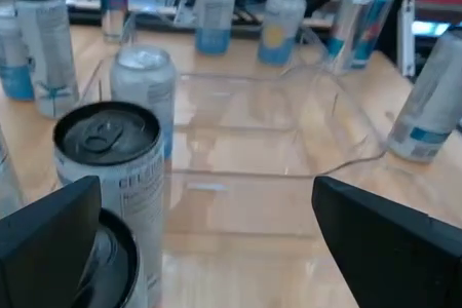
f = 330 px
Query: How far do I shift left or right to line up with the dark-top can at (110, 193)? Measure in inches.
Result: 2 inches left
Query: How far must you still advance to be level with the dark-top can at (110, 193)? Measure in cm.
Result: 4 centimetres
